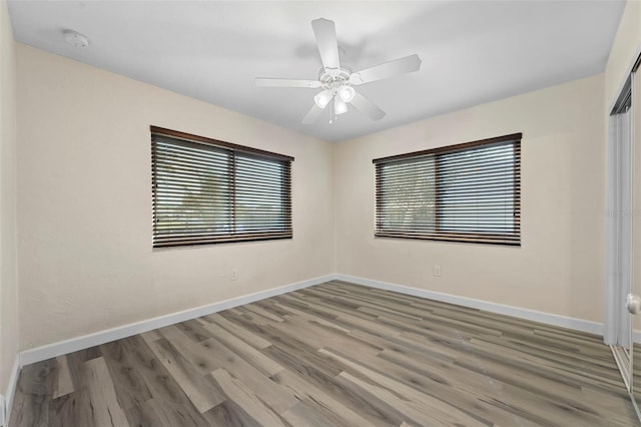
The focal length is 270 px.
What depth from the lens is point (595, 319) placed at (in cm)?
251

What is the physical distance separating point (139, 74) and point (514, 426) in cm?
371

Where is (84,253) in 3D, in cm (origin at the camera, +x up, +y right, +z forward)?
(-33, -198, 229)

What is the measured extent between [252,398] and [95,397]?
0.97 m

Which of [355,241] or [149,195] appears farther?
[355,241]

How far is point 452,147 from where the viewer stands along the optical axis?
133 inches

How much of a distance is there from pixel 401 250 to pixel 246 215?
2.20 m

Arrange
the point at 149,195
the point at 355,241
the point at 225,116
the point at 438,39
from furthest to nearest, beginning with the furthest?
1. the point at 355,241
2. the point at 225,116
3. the point at 149,195
4. the point at 438,39

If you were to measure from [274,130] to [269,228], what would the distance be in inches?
53.7

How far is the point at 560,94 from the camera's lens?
267 centimetres

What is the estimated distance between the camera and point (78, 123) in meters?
2.27

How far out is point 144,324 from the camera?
2.59 m

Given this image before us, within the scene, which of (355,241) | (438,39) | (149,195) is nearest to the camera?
(438,39)

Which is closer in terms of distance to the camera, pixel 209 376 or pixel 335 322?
pixel 209 376

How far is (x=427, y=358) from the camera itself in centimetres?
209

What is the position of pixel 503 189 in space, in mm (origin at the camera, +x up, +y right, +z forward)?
(263, 2044, 3039)

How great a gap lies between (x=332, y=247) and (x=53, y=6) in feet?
13.1

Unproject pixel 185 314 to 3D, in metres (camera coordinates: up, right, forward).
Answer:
(-1.06, -1.43, 2.88)

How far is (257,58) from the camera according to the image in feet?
7.27

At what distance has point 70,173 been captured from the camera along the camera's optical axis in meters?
2.23

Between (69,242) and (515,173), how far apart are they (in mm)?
4290

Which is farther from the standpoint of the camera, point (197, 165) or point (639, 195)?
point (197, 165)

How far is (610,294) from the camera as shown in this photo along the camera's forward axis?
7.51 ft
